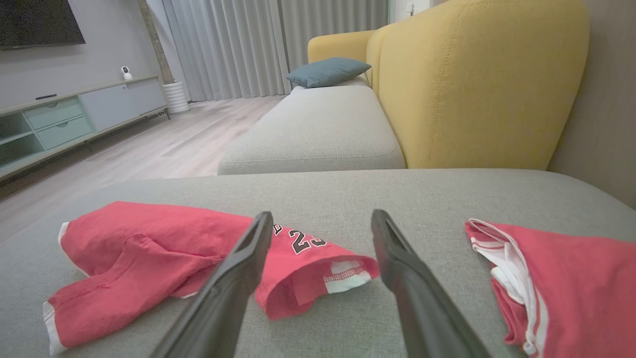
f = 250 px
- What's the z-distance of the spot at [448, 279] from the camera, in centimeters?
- approximately 25.1 centimeters
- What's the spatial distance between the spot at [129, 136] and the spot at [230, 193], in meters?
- approximately 2.682 meters
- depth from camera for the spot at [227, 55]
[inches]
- approximately 137.4 inches
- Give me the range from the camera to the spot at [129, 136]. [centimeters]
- approximately 240.6 centimeters
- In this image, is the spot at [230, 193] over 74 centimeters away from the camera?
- no
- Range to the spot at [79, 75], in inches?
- approximately 86.2 inches
